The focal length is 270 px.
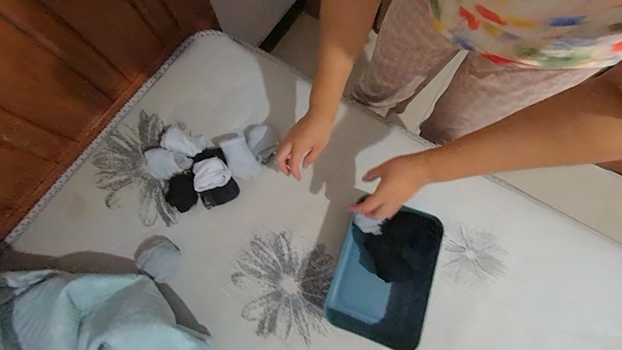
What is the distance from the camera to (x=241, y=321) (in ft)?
1.767

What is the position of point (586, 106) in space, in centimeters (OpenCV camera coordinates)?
(28.0, -7.0, 27.1)

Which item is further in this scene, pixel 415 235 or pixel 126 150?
pixel 126 150

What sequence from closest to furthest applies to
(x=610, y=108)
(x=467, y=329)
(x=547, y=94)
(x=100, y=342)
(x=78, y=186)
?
(x=610, y=108) → (x=100, y=342) → (x=547, y=94) → (x=467, y=329) → (x=78, y=186)

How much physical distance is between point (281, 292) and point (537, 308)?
21.07 inches

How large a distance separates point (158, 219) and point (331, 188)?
15.71 inches

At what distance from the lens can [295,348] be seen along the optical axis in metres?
0.529

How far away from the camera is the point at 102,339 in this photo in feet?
1.340

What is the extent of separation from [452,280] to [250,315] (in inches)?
16.59

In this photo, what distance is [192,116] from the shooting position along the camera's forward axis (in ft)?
2.225

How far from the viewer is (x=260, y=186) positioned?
0.615 metres

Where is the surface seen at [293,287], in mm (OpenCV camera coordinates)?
(-37, 236, 561)

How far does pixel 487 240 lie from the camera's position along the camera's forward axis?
0.570 metres

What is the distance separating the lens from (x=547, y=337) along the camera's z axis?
539 mm

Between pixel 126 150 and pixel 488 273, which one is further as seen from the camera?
pixel 126 150

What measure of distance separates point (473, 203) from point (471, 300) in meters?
0.200

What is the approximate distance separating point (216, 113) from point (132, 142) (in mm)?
209

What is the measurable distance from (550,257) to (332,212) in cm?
47.9

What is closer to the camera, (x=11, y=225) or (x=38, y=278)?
(x=38, y=278)

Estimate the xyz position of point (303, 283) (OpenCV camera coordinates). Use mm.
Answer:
(-16, 228, 563)

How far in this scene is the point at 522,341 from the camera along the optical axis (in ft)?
1.758

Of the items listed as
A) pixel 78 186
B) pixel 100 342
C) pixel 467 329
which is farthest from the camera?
pixel 78 186

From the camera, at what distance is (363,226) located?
0.549 metres
